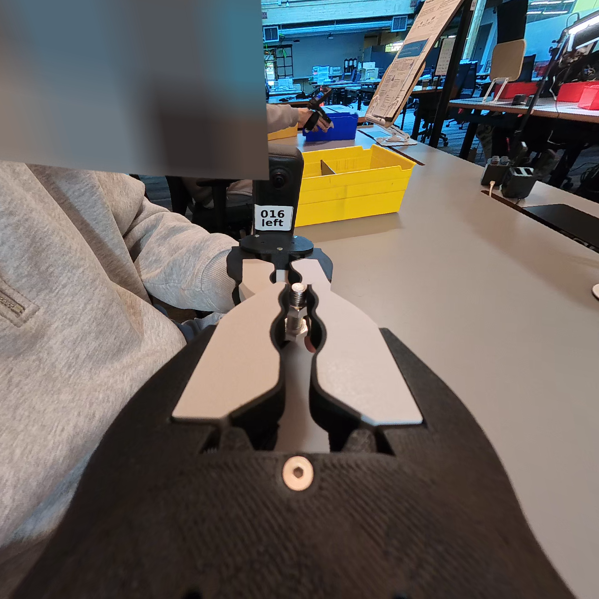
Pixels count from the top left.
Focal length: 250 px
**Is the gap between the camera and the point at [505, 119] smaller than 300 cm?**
yes

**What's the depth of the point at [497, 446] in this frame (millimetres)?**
213 mm

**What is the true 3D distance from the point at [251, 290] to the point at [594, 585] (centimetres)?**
28.2 cm

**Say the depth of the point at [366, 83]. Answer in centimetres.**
462.3 cm

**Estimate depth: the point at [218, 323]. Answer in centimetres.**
9.9 cm

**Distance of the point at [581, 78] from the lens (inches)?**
77.4 in

